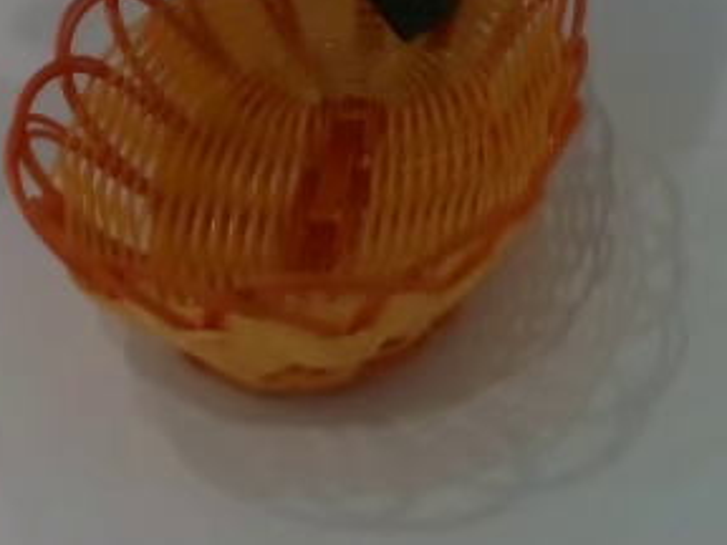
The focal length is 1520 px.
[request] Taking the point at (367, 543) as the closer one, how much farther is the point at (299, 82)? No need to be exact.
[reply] around 0.10 meters
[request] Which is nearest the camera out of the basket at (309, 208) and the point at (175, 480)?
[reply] the point at (175, 480)
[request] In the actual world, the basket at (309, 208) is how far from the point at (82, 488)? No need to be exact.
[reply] around 0.09 meters
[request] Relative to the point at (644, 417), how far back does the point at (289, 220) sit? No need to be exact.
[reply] around 0.05 meters
